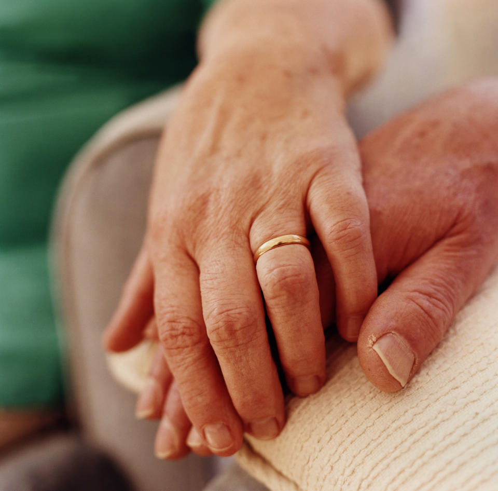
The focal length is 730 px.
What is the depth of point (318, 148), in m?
0.292
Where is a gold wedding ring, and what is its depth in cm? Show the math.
Location: (279, 243)
Edges: (254, 253), (305, 237)
Size in the image = sqrt((305 - 254)**2 + (253 - 237)**2) = 53 px
Real size ~ 2.0 cm
Distance from the camera = focal length * real size / size in the image = 730 * 2.0 / 53 = 27.5 cm
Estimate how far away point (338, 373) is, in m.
0.278
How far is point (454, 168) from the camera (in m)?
0.291
